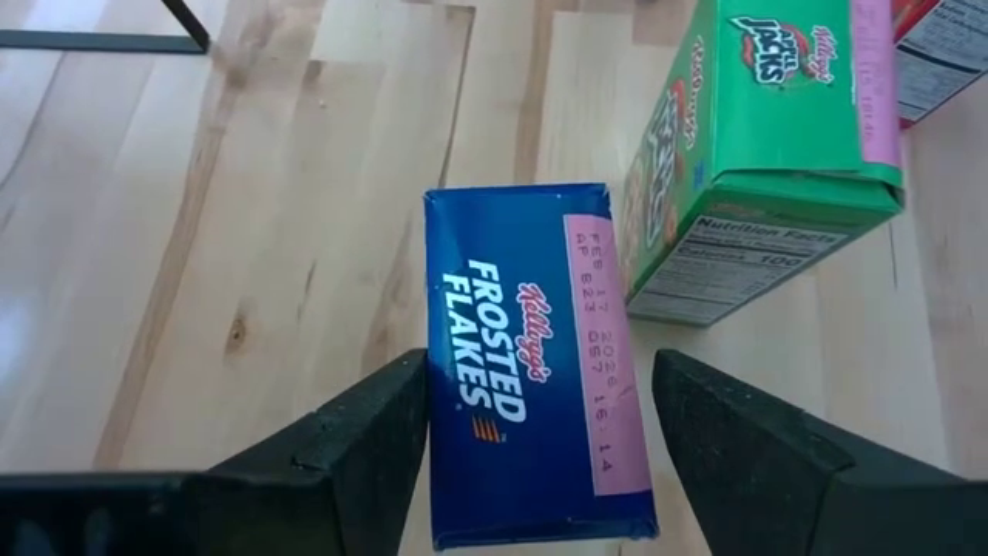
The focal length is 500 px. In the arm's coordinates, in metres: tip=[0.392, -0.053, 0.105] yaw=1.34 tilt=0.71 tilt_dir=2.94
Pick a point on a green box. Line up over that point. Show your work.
Green box: pixel (766, 175)
Going straight down, the gripper lands at: (544, 370)
Offset right in the image ≈ 0.049 m
Offset up in the image ≈ 0.040 m
Image right, in the arm's axes = (cos(yaw), sin(yaw)) = (cos(1.34), sin(1.34)) = (0.229, 0.973)
Image up, in the arm's axes = (-sin(yaw), cos(yaw)) = (-0.973, 0.229)
Move = offset right × image right + offset up × image up = 0.049 × (0.229, 0.973) + 0.040 × (-0.973, 0.229) = (-0.028, 0.057) m
Goal = tip + move = (0.392, -0.053) + (-0.028, 0.057) = (0.364, 0.004) m
Length of the move = √((-0.028)² + 0.057²) = 0.064 m
Already lined up (within 0.02 m)? 0.064 ≥ 0.02, so no
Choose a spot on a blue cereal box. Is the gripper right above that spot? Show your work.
Blue cereal box: pixel (541, 461)
Going straight down, the gripper lands at: (544, 370)
Offset right in the image ≈ -0.002 m
Offset up in the image ≈ -0.019 m
Image right, in the arm's axes = (cos(yaw), sin(yaw)) = (cos(1.34), sin(1.34)) = (0.229, 0.973)
Image up, in the arm's axes = (-sin(yaw), cos(yaw)) = (-0.973, 0.229)
Move = offset right × image right + offset up × image up = -0.002 × (0.229, 0.973) + (-0.019) × (-0.973, 0.229) = (0.018, -0.006) m
Goal = tip + move = (0.392, -0.053) + (0.018, -0.006) = (0.410, -0.059) m
Length of the move = √(0.018² + (-0.006)²) = 0.019 m
Lined up (within 0.02 m)? 0.019 < 0.02, so yes
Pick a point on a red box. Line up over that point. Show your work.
Red box: pixel (942, 25)
Going straight down, the gripper lands at: (544, 370)
Offset right in the image ≈ 0.162 m
Offset up in the image ≈ 0.142 m
Image right, in the arm's axes = (cos(yaw), sin(yaw)) = (cos(1.34), sin(1.34)) = (0.229, 0.973)
Image up, in the arm's axes = (-sin(yaw), cos(yaw)) = (-0.973, 0.229)
Move = offset right × image right + offset up × image up = 0.162 × (0.229, 0.973) + 0.142 × (-0.973, 0.229) = (-0.101, 0.190) m
Goal = tip + move = (0.392, -0.053) + (-0.101, 0.190) = (0.291, 0.137) m
Length of the move = √((-0.101)² + 0.190²) = 0.215 m
Already lined up (within 0.02 m)? 0.215 ≥ 0.02, so no
